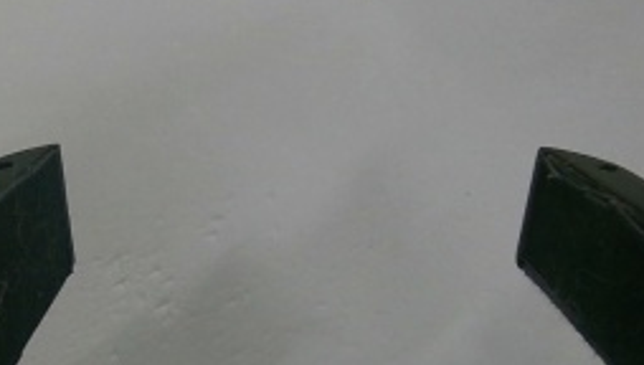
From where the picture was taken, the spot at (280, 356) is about 130 mm away.
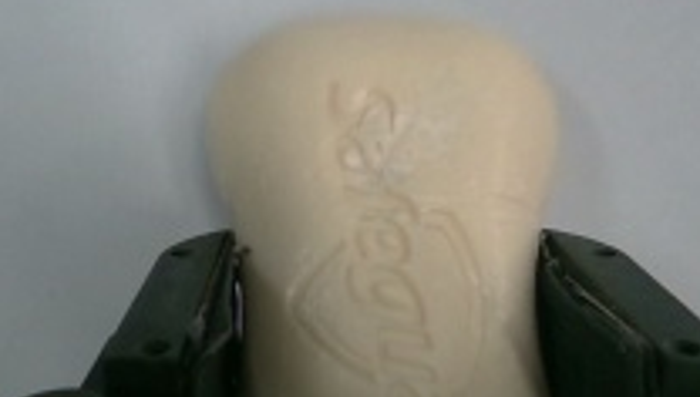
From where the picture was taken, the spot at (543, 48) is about 132 mm away.
